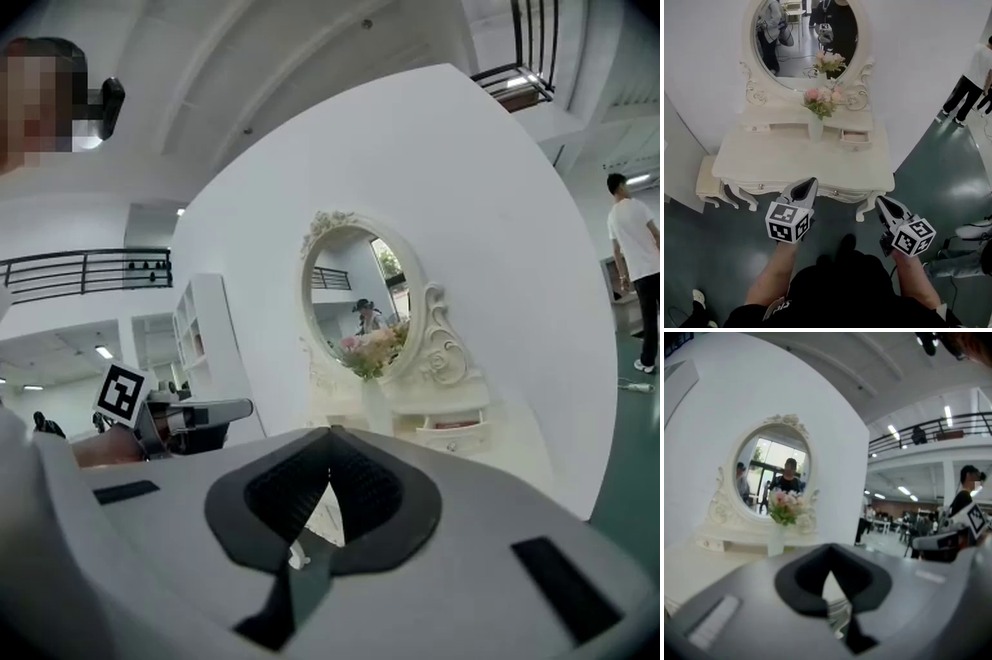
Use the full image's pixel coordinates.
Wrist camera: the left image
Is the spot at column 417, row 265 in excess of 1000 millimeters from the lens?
no

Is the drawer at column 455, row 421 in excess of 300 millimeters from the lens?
yes

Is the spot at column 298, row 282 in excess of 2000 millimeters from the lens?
no

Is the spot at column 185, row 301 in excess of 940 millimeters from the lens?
yes

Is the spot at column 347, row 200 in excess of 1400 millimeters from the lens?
no

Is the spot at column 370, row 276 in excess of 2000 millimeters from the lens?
no

